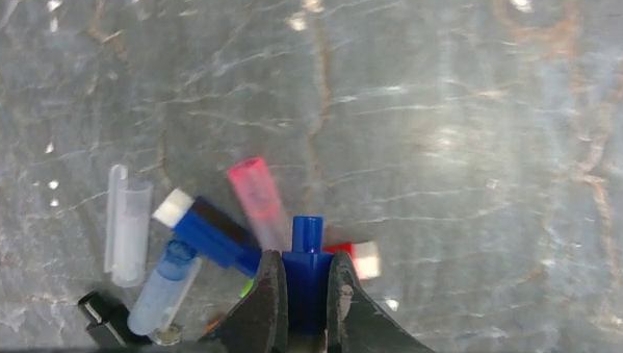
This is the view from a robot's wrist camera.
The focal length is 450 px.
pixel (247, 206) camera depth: 15 centimeters.
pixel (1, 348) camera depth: 19 centimeters.
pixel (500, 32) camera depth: 13 centimeters.
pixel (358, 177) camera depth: 15 centimeters.
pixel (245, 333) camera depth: 8 centimeters.
